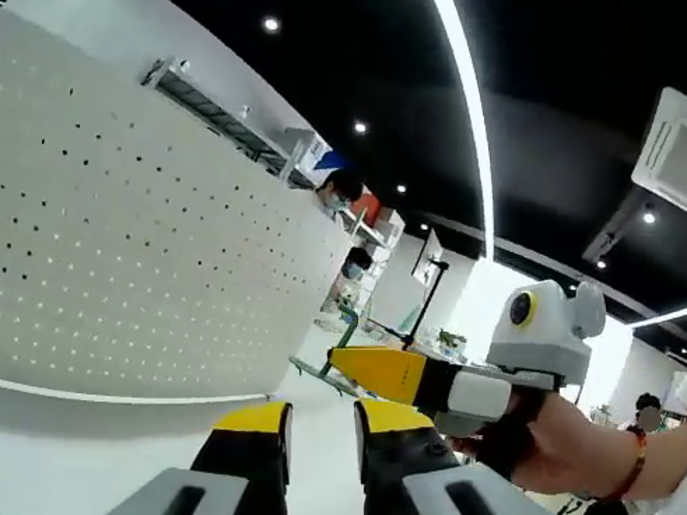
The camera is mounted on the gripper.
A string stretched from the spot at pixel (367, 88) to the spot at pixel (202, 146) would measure 3.1 metres.
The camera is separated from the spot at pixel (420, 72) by 2.3 metres.
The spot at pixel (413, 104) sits 2.8 metres from the camera.
